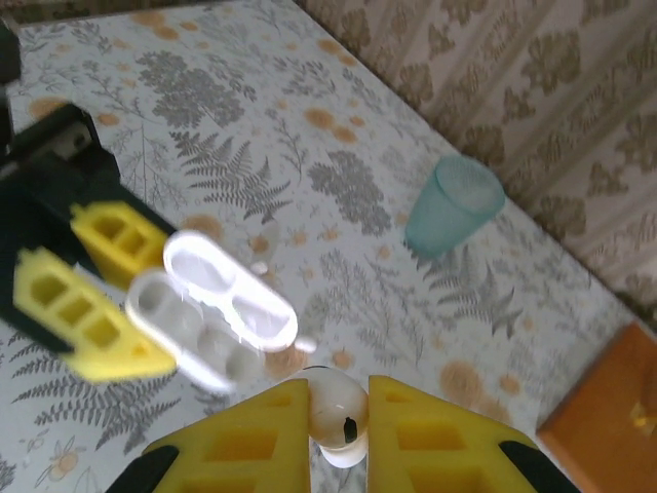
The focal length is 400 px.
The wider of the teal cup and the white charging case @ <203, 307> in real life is the teal cup.
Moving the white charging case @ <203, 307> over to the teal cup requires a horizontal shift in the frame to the right.
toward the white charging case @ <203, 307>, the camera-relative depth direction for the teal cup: closer
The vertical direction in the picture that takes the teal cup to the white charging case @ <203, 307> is down.
